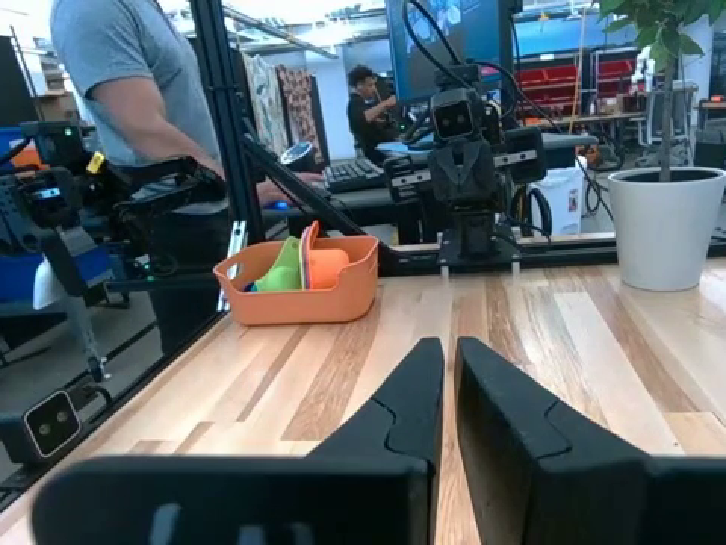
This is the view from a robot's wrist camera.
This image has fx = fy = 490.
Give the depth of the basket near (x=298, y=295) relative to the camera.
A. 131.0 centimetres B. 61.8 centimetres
B

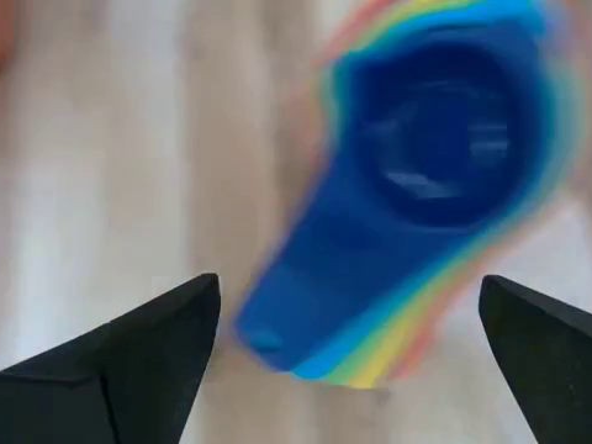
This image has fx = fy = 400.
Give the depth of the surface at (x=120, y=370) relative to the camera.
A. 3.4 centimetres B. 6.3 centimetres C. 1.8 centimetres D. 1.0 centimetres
B

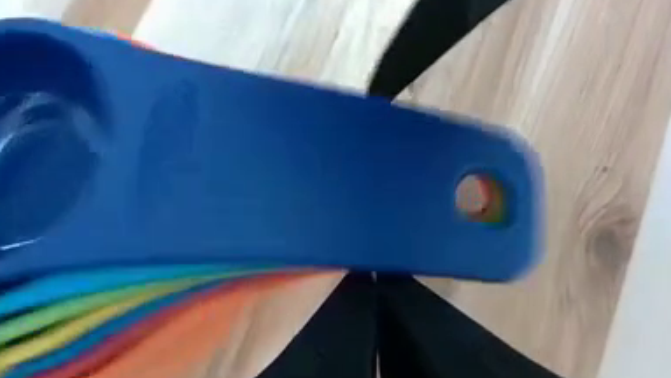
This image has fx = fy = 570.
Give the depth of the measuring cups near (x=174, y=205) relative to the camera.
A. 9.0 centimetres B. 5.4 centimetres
A

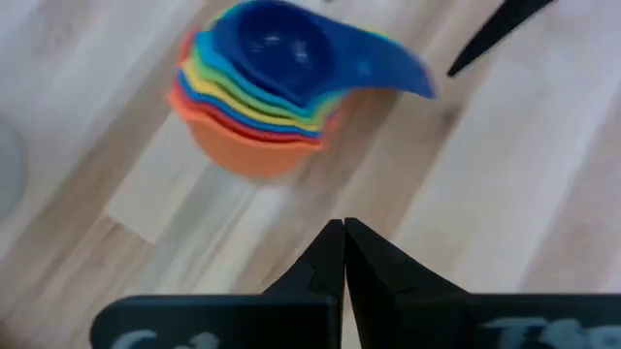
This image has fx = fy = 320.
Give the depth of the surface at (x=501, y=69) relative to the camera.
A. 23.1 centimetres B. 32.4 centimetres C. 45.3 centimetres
A

